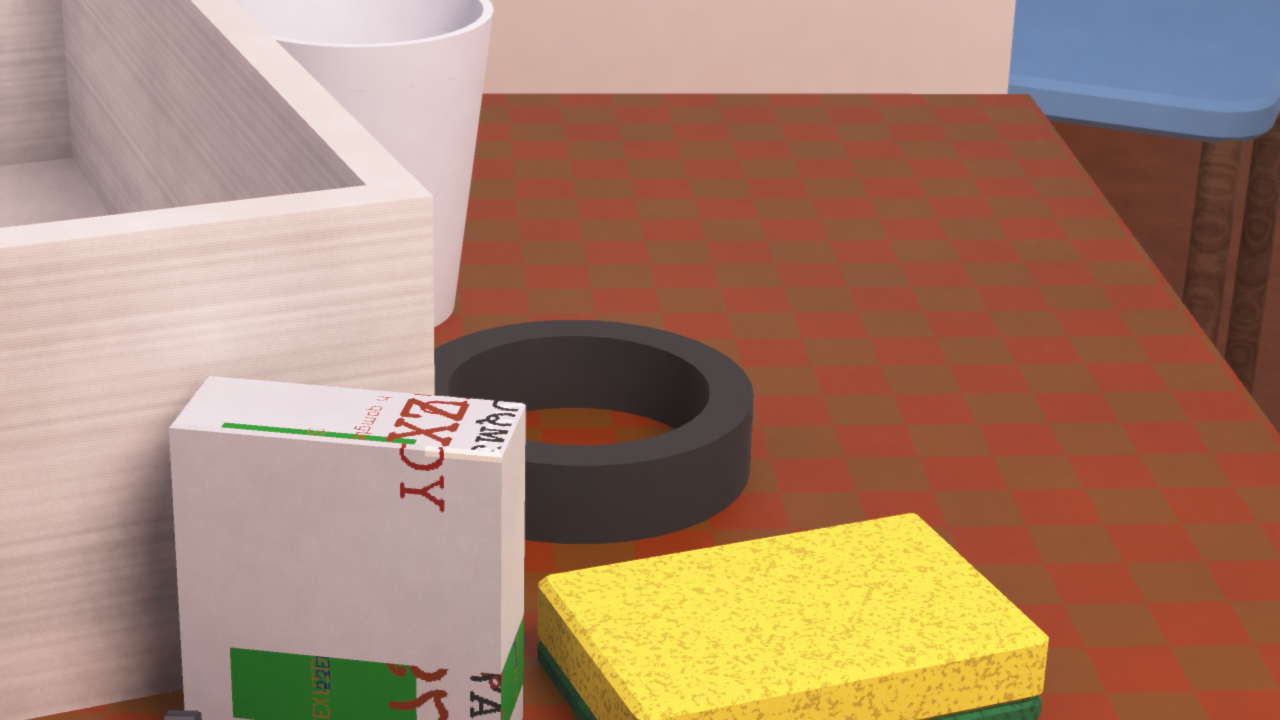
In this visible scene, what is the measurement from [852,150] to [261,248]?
45.8 cm

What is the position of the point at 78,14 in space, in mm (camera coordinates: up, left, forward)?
(125, 203, 890)

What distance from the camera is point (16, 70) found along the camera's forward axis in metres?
0.92

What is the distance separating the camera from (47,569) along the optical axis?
0.57m

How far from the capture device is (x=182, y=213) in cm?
56.2

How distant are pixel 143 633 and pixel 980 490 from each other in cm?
25.0

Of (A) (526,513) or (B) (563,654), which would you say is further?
(A) (526,513)

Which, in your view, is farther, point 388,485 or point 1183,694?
point 1183,694

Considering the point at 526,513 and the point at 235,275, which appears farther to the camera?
the point at 526,513

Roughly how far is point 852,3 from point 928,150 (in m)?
0.16

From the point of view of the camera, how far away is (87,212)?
890 millimetres

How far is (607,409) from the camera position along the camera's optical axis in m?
0.76

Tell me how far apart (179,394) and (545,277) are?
294 mm

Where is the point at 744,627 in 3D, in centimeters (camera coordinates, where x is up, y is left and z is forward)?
(-6.4, -2.5, 58.7)

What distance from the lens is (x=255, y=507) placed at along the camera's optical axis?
1.796 ft

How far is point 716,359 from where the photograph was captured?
73.2cm

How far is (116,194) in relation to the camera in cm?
87.1
